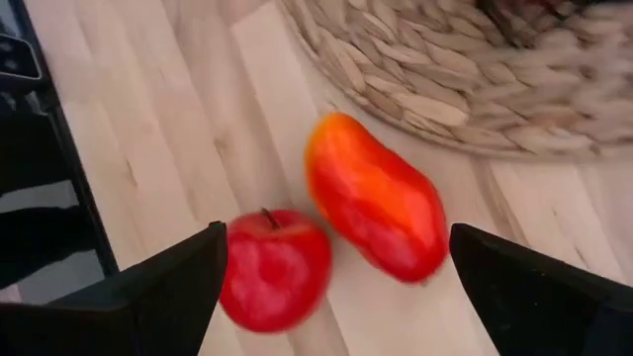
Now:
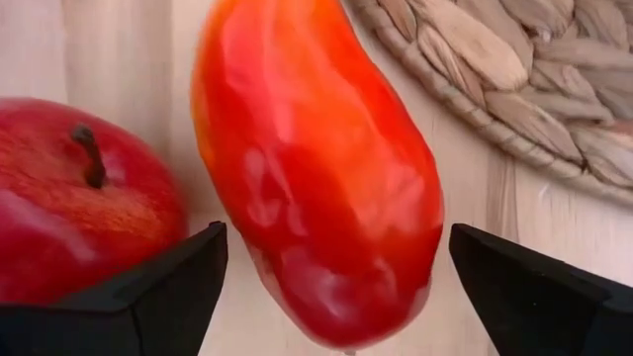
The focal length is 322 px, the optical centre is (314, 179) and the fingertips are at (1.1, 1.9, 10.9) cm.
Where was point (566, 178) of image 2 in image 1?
[515, 158]
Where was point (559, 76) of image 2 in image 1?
[486, 108]
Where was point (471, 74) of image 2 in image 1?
[438, 125]
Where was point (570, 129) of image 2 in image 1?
[504, 133]
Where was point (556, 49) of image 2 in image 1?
[479, 96]
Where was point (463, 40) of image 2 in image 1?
[427, 111]
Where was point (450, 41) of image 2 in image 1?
[420, 113]
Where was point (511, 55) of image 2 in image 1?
[455, 109]
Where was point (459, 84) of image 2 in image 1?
[434, 131]
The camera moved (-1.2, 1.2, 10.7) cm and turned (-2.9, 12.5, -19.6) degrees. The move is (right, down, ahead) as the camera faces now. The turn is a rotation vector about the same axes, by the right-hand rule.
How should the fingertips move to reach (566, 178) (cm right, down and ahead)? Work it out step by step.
Match in image 1: (515, 158)
Lens distortion: small
Without the rotation = (515, 158) rotated by (2.9, -12.5, 19.6) degrees = (427, 195)
Shift in x = 427 - 566 = -139 px
Pixels from centre = 427 - 314 = 113 px
Depth = (focal length * move right - pixels from centre * move ahead) / shift = (322 * (-1.2) - 113 * 10.7) / (-139) = (-386.4 - 1209.1) / (-139) = -1595.5 / (-139) = 11.5 cm
Right of the camera = (x - centre x) * depth / focal length = (566 - 314) * 11.5 / 322 = 9.0 cm
Down from the camera = (y - centre y) * depth / focal length = (178 - 179) * 11.5 / 322 = 0.0 cm
Offset = (right, down, depth) - fingertips = (9.0, 0.0, 11.5) - (1.1, 1.9, 10.9) = (7.9, -1.9, 0.6) cm
Between the fingers? no
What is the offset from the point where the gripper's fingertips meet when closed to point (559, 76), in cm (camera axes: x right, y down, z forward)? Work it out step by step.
Match in image 1: (486, 108)
Lens distortion: small
Without the rotation = (486, 108) rotated by (2.9, -12.5, 19.6) degrees = (421, 144)
Shift in x = 421 - 559 = -138 px
Pixels from centre = 421 - 314 = 107 px
Depth = (focal length * move right - pixels from centre * move ahead) / shift = (322 * (-1.2) - 107 * 10.7) / (-138) = (-386.4 - 1144.9) / (-138) = -1531.3 / (-138) = 11.1 cm
Right of the camera: about 8.6 cm
Down from the camera: about -3.6 cm
Offset = (right, down, depth) - fingertips = (8.6, -3.6, 11.1) - (1.1, 1.9, 10.9) = (7.5, -5.5, 0.2) cm
Between the fingers? no
